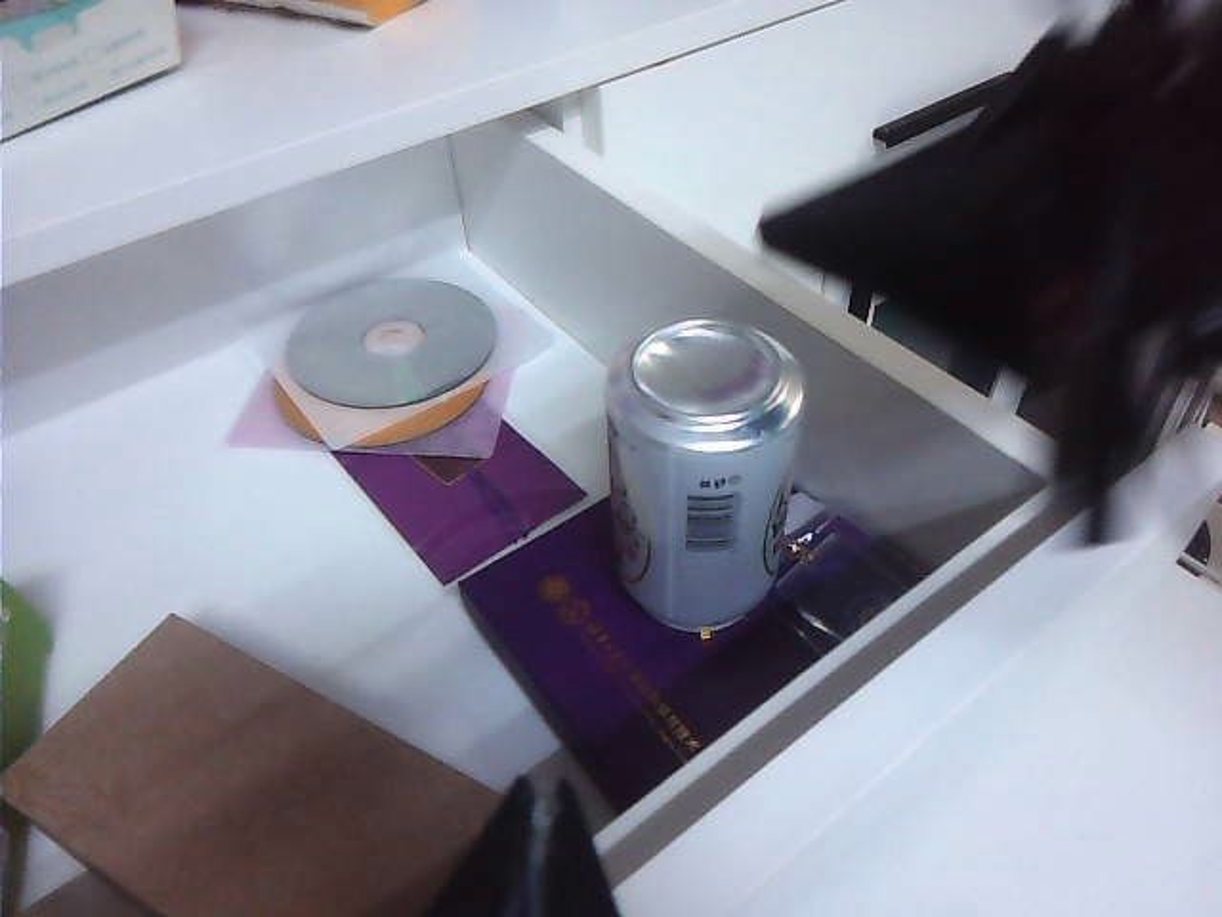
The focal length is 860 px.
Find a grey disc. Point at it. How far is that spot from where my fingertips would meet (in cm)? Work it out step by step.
Where the fingertips would meet: at (542, 808), depth ≈ 9.5 cm
Grey disc: at (358, 352), depth ≈ 49.8 cm
Forward = object depth − fingertip depth = 49.8 − 9.5 = 40.3 cm
Right of the fingertips ≈ -14.5 cm
Down from the fingertips ≈ -10.0 cm
Distance = √(forward² + right² + down²) = √(40.3² + (-14.5)² + (-10.0)²) = 44.0 cm
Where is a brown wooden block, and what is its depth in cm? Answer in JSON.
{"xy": [210, 784], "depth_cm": 29.7}
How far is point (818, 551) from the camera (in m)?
0.360
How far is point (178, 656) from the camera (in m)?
0.332
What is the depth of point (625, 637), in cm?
33.7
